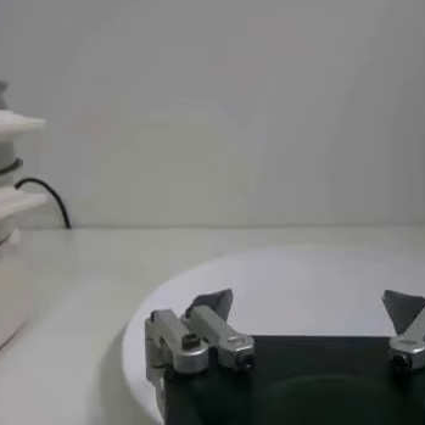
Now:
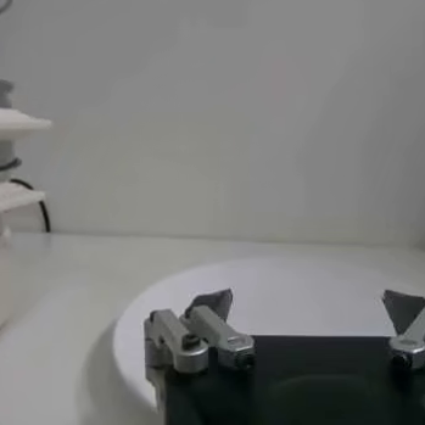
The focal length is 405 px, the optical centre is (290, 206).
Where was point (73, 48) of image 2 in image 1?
[77, 40]
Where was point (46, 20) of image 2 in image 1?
[48, 13]
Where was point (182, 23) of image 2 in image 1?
[184, 5]
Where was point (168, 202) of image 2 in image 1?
[184, 192]
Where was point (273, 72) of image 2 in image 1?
[282, 49]
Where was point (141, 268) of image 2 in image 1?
[159, 262]
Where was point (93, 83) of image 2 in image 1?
[99, 75]
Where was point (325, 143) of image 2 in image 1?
[342, 120]
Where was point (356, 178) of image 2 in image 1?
[377, 155]
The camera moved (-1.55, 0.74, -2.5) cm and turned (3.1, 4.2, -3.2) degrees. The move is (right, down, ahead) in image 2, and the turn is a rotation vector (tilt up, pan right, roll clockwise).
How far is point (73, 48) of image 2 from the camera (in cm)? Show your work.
In image 1: (77, 40)
Lens distortion: small
With the camera's turn undone = (77, 40) rotated by (-3.1, -4.2, 3.2) degrees = (52, 46)
Parallax in x = 52 - 73 = -21 px
Pixels from centre = 52 - 290 = -238 px
Depth = (focal length * move right - pixels from centre * move ahead) / parallax = (405 * (-1.55) - (-238) * (-2.5)) / (-21) = (-627.75 - 595) / (-21) = -1222.75 / (-21) = 58.2 cm
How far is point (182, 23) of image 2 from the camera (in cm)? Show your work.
In image 1: (184, 5)
Lens distortion: small
With the camera's turn undone = (184, 5) rotated by (-3.1, -4.2, 3.2) degrees = (166, 21)
Parallax in x = 166 - 182 = -16 px
Pixels from centre = 166 - 290 = -124 px
Depth = (focal length * move right - pixels from centre * move ahead) / parallax = (405 * (-1.55) - (-124) * (-2.5)) / (-16) = (-627.75 - 310) / (-16) = -937.75 / (-16) = 58.6 cm
